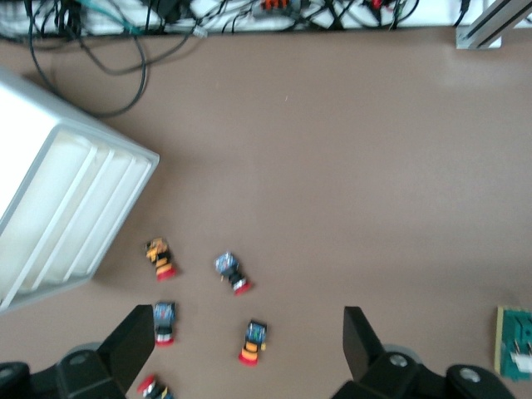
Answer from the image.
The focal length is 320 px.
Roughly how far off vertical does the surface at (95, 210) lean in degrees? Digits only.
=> 3
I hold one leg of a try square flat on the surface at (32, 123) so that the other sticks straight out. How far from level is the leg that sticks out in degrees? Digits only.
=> 86
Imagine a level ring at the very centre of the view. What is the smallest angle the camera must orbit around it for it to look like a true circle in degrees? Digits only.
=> 3
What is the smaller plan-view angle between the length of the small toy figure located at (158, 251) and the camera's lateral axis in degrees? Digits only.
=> 67
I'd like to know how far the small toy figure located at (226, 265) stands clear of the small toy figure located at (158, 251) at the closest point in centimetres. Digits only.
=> 7.8
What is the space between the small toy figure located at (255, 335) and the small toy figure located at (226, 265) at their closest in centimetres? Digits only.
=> 5.4
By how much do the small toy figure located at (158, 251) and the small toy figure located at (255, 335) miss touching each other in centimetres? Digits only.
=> 16.8
